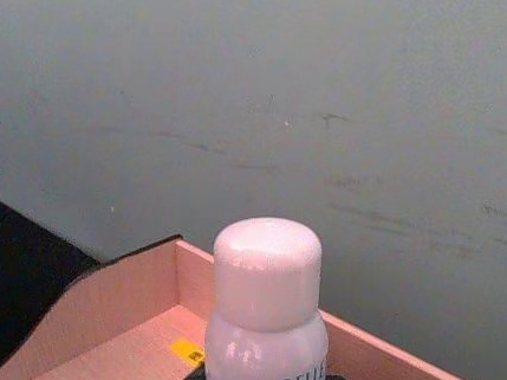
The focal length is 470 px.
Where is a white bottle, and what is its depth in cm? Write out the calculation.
Pixel: (266, 337)
Opposite edges: (207, 356), (325, 356)
Span in the image = 325 − 207 = 118 px
Actual span ≈ 3.6 cm
Depth = focal length × actual span ÷ span in the image = 470 × 3.6 ÷ 118 = 14.3 cm
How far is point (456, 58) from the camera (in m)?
0.240
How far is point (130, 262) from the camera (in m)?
0.307
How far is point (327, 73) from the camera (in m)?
0.292
